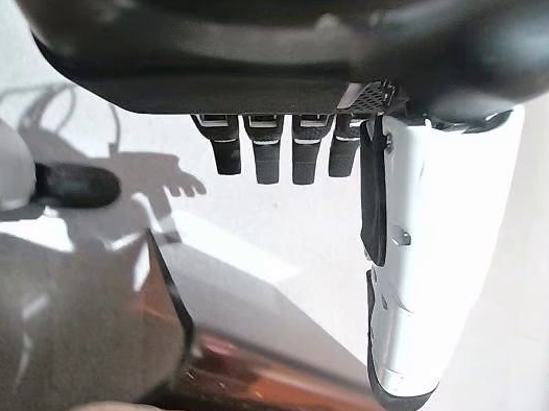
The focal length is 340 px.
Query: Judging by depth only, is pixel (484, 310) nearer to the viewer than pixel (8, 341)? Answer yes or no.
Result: no
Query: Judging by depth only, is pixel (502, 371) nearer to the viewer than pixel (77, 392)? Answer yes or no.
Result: no
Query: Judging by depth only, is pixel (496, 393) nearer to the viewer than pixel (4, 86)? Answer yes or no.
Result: no
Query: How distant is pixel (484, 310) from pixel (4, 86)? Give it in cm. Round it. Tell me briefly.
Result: Pixel (4, 86) and pixel (484, 310) sit about 132cm from each other.
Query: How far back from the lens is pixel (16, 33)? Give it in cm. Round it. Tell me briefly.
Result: The estimated depth of pixel (16, 33) from the camera is 46cm.
